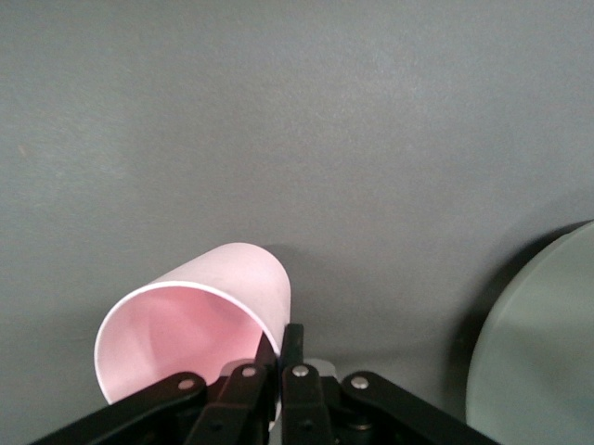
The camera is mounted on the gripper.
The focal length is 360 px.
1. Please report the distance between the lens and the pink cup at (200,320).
Roughly 19.4 cm.
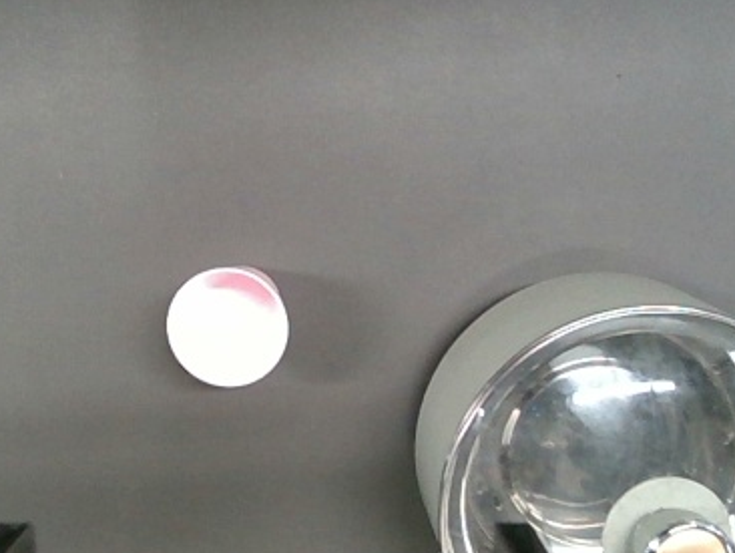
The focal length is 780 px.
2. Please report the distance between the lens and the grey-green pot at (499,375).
Roughly 45.1 cm.
